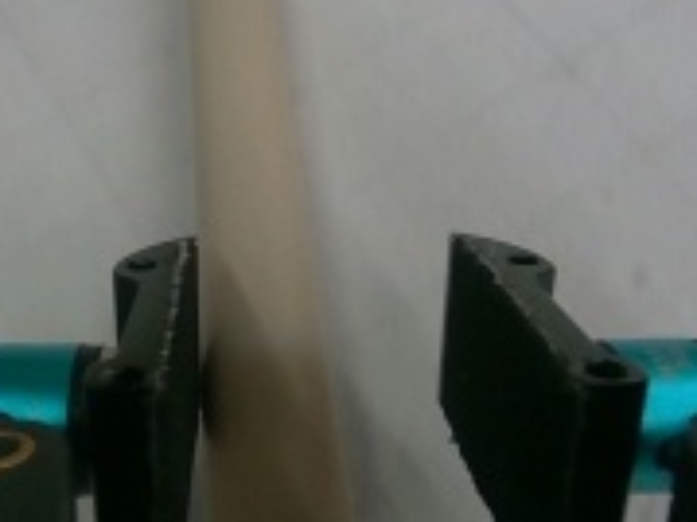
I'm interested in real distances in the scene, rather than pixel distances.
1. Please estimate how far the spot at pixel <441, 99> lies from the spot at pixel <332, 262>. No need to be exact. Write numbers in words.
Thirty-three millimetres.
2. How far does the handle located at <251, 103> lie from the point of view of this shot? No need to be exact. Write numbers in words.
One hundred thirty-one millimetres.
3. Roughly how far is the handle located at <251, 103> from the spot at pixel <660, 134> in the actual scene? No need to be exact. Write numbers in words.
Sixty-one millimetres.
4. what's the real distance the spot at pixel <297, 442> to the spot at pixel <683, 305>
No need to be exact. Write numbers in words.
Fifty-nine millimetres.
